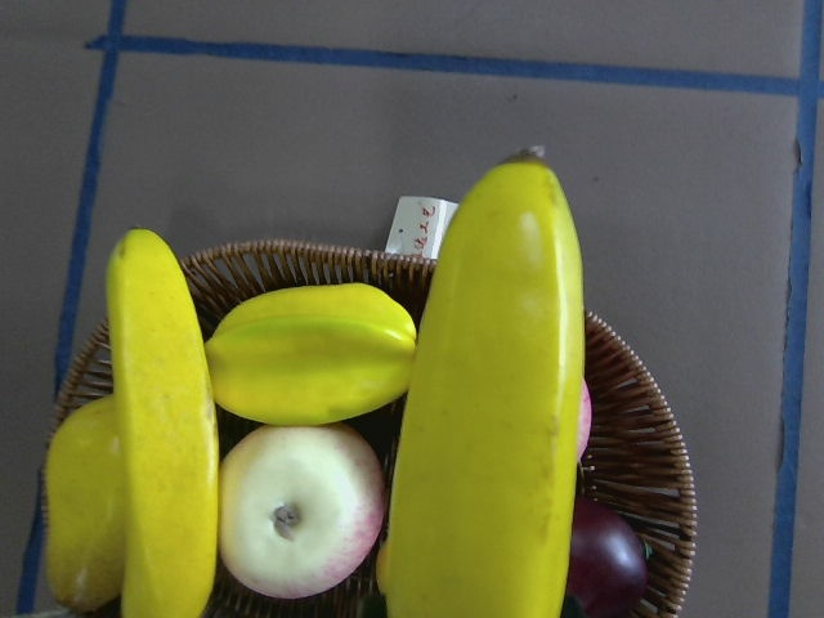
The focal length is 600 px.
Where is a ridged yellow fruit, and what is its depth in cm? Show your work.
Pixel: (484, 466)
Edges: (410, 380), (580, 394)
Size in pixels = √((580 − 410)² + (394 − 380)²) = 171 px
Actual size ≈ 3.9 cm
Distance from the camera = focal length × actual size ÷ size in pixels = 600 × 3.9 ÷ 171 = 13.7 cm
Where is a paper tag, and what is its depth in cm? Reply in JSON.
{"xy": [421, 219], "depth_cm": 32.7}
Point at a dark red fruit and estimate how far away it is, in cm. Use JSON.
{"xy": [608, 560], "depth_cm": 25.4}
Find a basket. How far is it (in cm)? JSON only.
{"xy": [636, 470], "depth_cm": 28.6}
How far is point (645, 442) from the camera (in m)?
0.281
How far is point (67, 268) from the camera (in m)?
0.351
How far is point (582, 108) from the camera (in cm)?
33.4
